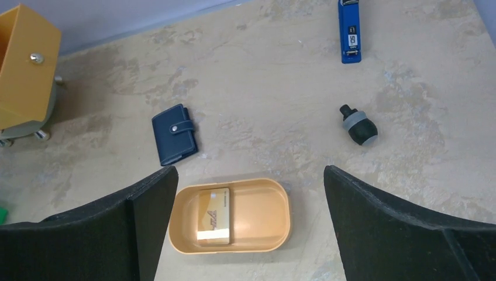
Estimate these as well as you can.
Question: What is the remaining forward travel for the fingers to reach the credit cards at pixel (213, 215)?
Answer: 83 mm

Question: Which way to the credit cards at pixel (213, 215) from the tool tip, left or right?
Answer: Left

